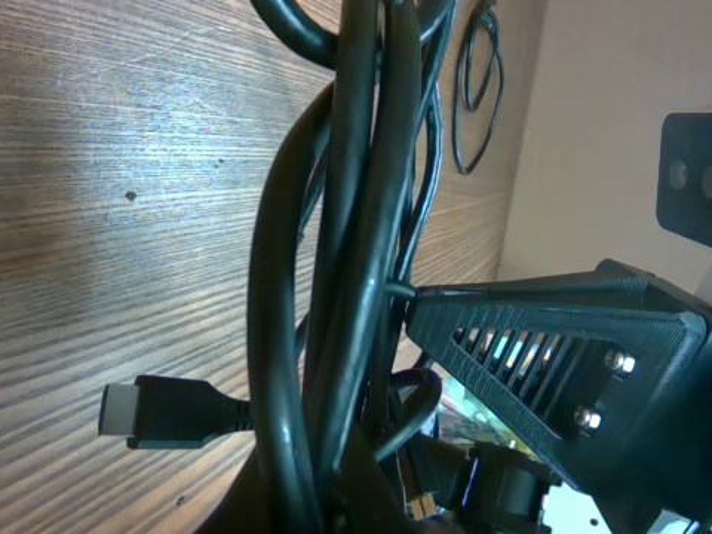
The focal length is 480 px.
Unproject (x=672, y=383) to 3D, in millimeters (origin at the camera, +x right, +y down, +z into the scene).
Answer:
(88, 32, 141)

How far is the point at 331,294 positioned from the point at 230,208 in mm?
180

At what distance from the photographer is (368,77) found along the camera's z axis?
0.067 meters

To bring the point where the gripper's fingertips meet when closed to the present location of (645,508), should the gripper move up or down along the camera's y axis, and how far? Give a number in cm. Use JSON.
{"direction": "down", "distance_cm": 3.5}

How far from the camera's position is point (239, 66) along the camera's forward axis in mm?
216

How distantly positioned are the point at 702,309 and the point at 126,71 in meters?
0.200

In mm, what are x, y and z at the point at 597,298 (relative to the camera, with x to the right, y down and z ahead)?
(72, 10, 150)

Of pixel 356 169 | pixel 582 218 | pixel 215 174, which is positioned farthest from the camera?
pixel 582 218

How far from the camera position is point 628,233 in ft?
2.747

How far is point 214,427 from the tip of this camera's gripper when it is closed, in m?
0.055

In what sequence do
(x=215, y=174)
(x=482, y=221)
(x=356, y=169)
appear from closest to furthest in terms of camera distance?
(x=356, y=169)
(x=215, y=174)
(x=482, y=221)

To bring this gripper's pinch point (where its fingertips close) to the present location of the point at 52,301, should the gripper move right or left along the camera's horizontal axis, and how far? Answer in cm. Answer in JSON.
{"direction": "left", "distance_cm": 9.5}

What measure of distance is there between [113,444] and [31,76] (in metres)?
0.144

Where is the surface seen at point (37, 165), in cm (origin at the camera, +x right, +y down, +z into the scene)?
(-10.1, -3.2, 14.4)

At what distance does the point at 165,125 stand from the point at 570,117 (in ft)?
2.692

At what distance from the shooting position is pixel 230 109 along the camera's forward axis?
216 mm

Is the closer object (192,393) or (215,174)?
(192,393)

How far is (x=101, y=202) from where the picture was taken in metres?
0.166

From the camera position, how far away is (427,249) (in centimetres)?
52.5

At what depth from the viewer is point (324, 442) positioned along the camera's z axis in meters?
0.061

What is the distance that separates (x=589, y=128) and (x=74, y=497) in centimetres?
88.9

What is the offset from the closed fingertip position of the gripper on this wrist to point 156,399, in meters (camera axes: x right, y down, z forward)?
(-0.046, 0.003, 0.034)

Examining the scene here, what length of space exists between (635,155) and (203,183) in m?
0.808

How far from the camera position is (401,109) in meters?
0.066

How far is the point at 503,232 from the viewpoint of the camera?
35.90 inches

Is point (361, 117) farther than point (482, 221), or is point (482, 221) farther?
point (482, 221)
